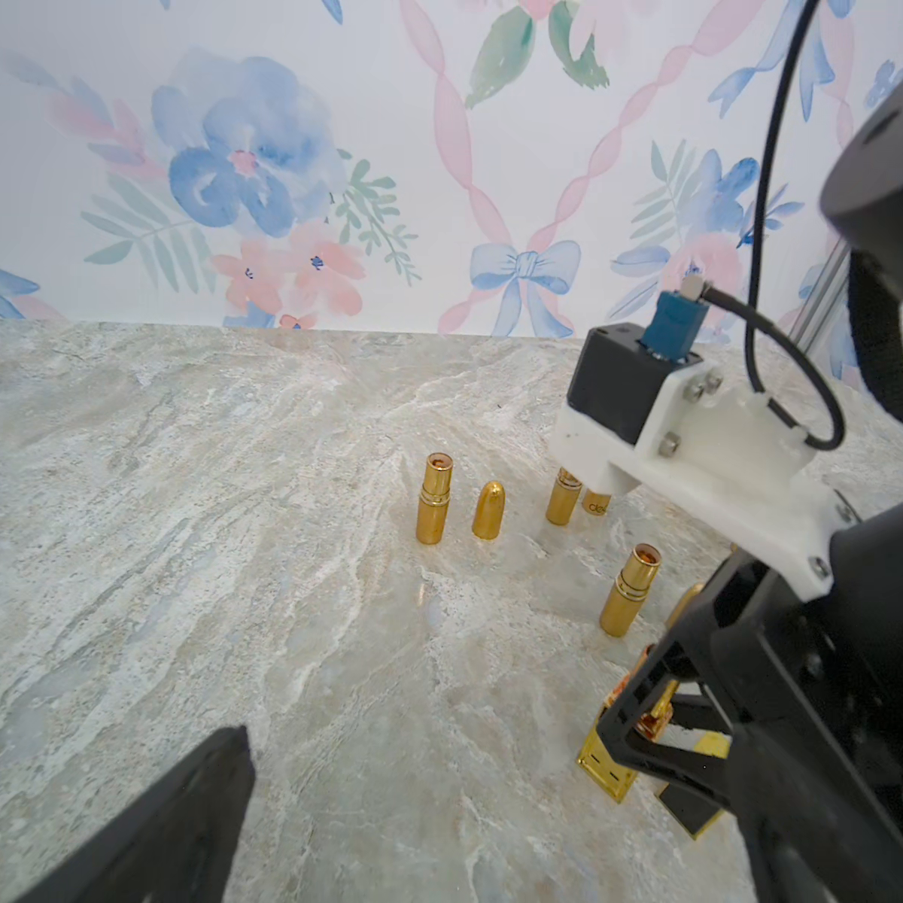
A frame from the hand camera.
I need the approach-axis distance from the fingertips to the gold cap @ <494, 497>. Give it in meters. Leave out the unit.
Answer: 0.23
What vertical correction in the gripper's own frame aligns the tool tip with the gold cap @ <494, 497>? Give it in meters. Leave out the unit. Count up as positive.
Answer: -0.09
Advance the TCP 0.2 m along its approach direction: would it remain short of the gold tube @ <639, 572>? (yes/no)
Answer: No
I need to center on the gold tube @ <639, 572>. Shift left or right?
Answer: right
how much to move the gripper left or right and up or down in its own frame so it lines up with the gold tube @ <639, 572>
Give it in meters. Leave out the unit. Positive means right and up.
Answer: 0.08, -0.09
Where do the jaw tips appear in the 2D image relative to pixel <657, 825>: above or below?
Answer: Above
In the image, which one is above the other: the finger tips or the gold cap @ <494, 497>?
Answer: The gold cap @ <494, 497>
